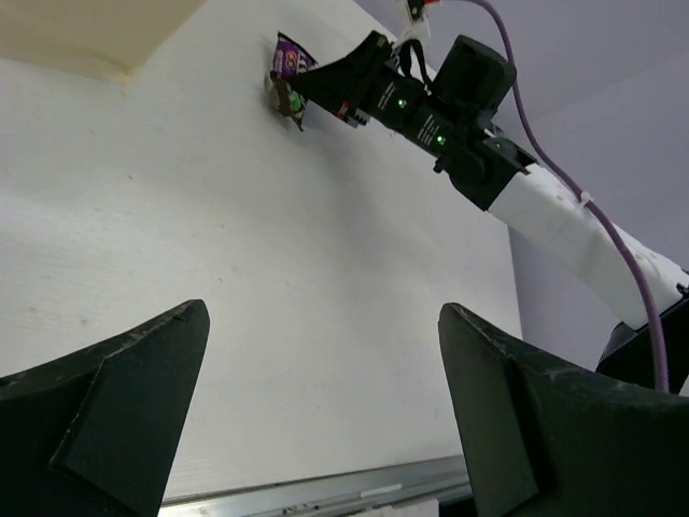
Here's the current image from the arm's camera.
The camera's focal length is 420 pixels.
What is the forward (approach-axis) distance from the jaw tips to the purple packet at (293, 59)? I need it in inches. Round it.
17
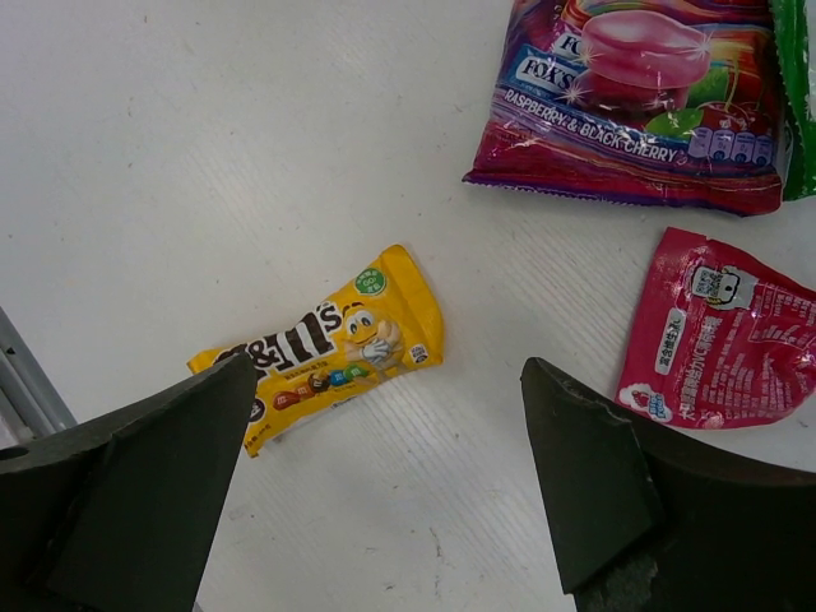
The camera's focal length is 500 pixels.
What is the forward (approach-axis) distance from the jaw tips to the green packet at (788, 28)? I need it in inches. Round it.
5
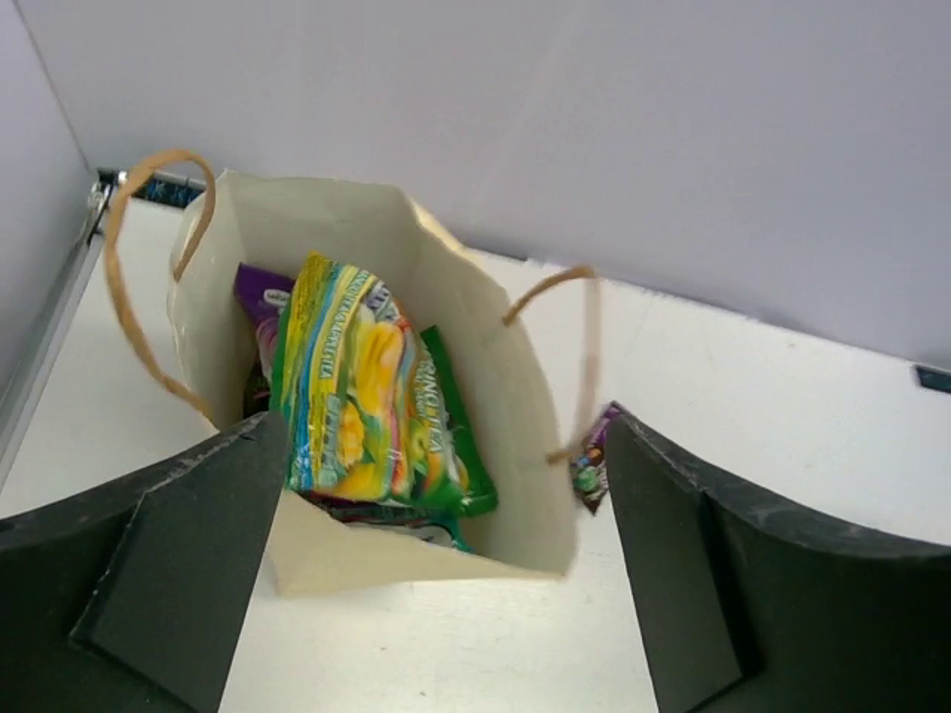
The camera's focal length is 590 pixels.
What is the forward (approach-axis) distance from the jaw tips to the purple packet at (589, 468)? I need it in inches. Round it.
7
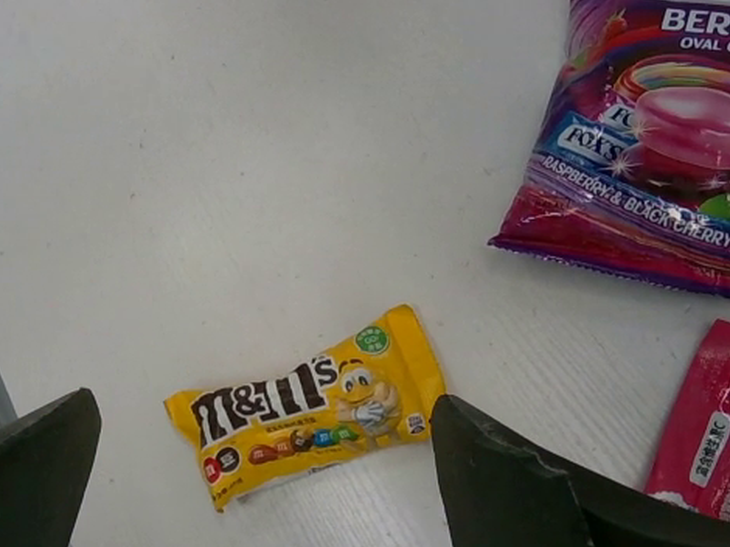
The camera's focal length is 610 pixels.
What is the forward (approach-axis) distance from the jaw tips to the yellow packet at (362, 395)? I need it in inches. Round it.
3
